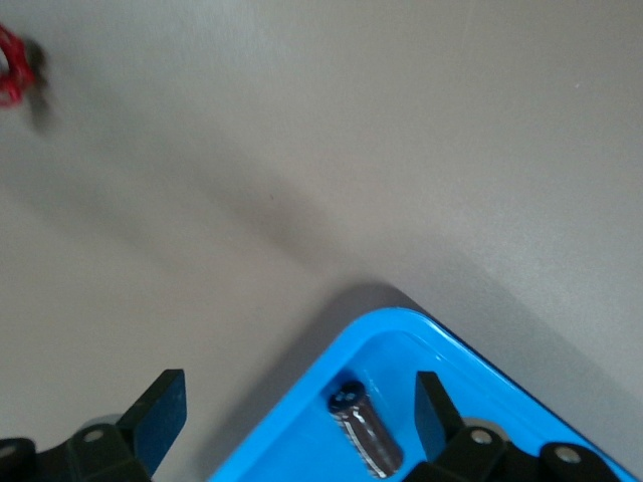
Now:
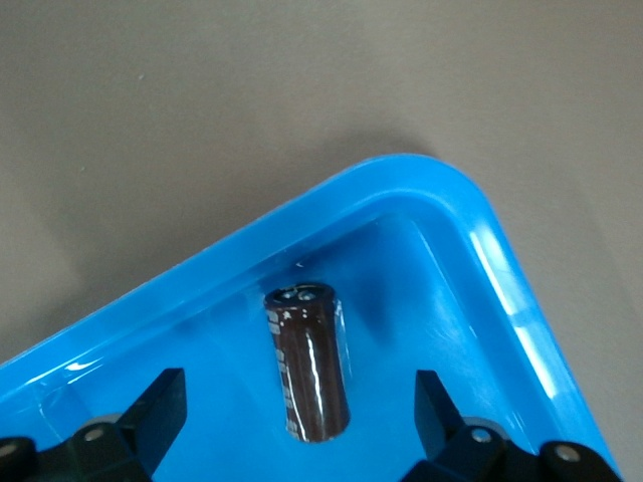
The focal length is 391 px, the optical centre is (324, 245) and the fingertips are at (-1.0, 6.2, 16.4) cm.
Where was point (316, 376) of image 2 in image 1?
[374, 440]
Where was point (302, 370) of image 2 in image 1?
[365, 440]
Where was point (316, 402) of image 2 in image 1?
[380, 454]
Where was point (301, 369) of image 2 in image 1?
[364, 439]
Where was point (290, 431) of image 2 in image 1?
[371, 475]
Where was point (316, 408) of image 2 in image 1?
[381, 457]
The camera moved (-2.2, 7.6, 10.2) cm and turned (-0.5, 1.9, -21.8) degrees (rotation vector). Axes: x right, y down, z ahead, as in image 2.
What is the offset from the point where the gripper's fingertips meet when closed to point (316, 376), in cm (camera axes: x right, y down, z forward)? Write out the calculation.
Match in image 1: (374, 440)
Lens distortion: small
With the camera's turn undone = (374, 440) rotated by (0.5, -1.9, 21.8) degrees = (286, 438)
Parallax in y = 438 − 376 = 62 px
Pixels from centre = 438 − 245 = 193 px
Depth = (focal length × move down − pixels from centre × move ahead) / parallax = (391 × 7.6 − 193 × 10.2) / 62 = (2971.6 − 1968.6) / 62 = 1003 / 62 = 16.2 cm
Right of the camera = (x − centre x) × depth / focal length = (316 − 324) × 16.2 / 391 = -0.3 cm
Down from the camera = (y − centre y) × depth / focal length = (376 − 245) × 16.2 / 391 = 5.4 cm
Offset = (right, down, depth) − fingertips = (-0.3, 5.4, 16.2) − (-1.0, 6.2, 16.4) = (0.7, -0.8, -0.2) cm
Between the fingers? yes
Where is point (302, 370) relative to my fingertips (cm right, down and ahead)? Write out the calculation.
Match in image 1: (365, 440)
Lens distortion: small
With the camera's turn undone = (365, 440) rotated by (0.5, -1.9, 21.8) degrees = (278, 435)
Parallax in y = 435 − 370 = 65 px
Pixels from centre = 435 − 245 = 190 px
Depth = (focal length × move down − pixels from centre × move ahead) / parallax = (391 × 7.6 − 190 × 10.2) / 65 = (2971.6 − 1938) / 65 = 1033.6 / 65 = 15.9 cm
Right of the camera = (x − centre x) × depth / focal length = (302 − 324) × 15.9 / 391 = -0.9 cm
Down from the camera = (y − centre y) × depth / focal length = (370 − 245) × 15.9 / 391 = 5.1 cm
Offset = (right, down, depth) − fingertips = (-0.9, 5.1, 15.9) − (-1.0, 6.2, 16.4) = (0.1, -1.1, -0.5) cm
Between the fingers? maybe
